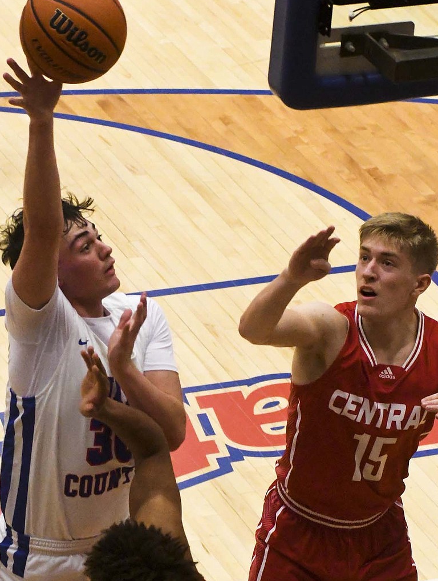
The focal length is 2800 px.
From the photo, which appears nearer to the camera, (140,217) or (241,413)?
(241,413)

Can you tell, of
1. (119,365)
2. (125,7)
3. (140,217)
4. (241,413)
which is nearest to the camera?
(119,365)

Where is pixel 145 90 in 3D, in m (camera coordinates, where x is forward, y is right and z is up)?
(16.16, -0.42, 1.15)

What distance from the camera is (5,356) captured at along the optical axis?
12.2m

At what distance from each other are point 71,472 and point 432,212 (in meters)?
7.28

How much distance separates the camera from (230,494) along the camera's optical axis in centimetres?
1107

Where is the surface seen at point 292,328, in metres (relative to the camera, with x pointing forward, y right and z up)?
(8.02, 0.21, -0.11)

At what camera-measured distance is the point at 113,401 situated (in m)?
6.95

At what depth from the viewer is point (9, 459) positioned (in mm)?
7497

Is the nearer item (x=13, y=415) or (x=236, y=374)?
(x=13, y=415)

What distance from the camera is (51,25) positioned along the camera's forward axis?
770 centimetres

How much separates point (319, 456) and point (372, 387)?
30 cm

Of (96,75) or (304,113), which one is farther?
(304,113)

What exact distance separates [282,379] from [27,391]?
195 inches

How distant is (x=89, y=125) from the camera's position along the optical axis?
50.7 ft

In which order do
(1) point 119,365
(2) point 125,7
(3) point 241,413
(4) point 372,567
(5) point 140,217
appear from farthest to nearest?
(2) point 125,7 → (5) point 140,217 → (3) point 241,413 → (4) point 372,567 → (1) point 119,365

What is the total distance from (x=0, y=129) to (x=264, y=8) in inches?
130

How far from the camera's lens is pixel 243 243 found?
13.9 m

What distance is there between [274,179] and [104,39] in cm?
697

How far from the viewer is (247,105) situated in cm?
1608

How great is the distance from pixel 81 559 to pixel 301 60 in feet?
5.00

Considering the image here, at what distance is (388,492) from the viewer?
8413mm

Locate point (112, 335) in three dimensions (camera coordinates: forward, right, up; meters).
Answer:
(7.28, -0.28, -0.12)
